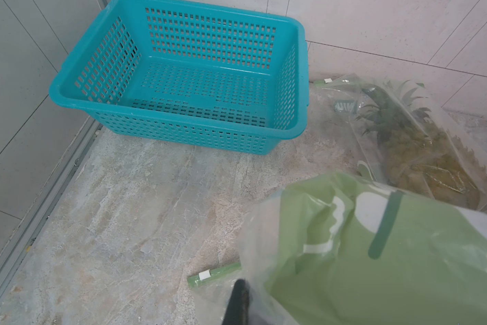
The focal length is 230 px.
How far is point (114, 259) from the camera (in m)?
0.302
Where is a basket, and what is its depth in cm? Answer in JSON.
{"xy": [177, 71], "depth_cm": 47.4}
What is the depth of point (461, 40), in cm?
41.1
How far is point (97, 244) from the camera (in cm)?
30.9
